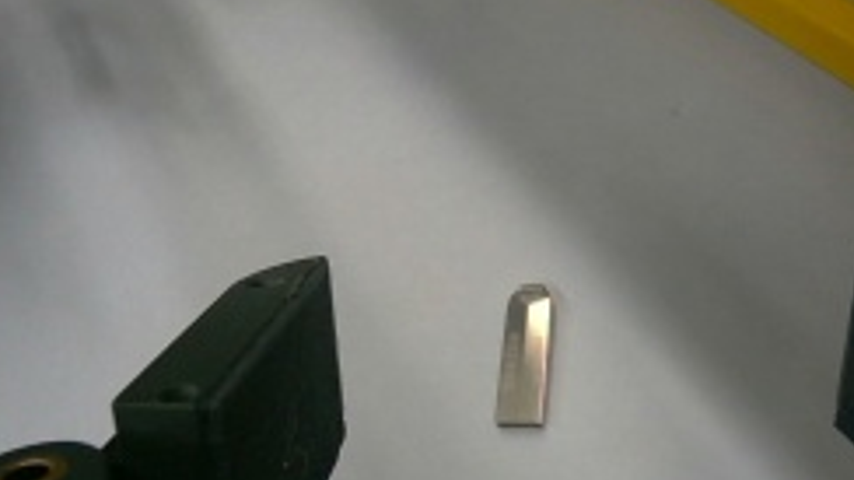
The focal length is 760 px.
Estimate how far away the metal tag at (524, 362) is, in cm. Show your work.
Real span ≈ 3.9 cm
Endpoints: (520, 427), (531, 283)
Apparent span = √((531 - 520)² + (427 - 283)²) = 144 px
Depth = focal length · real span / apparent span = 760 · 3.9 / 144 = 20.6 cm
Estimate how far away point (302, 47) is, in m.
0.275
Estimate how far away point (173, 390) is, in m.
0.070
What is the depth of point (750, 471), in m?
0.166
